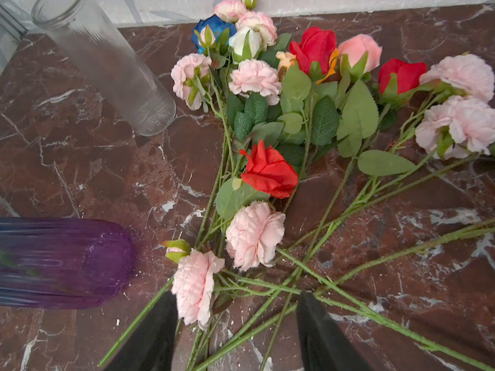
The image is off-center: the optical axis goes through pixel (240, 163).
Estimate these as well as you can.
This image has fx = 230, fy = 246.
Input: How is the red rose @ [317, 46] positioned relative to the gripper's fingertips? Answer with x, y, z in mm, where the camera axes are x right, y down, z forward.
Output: (105, -195, 198)
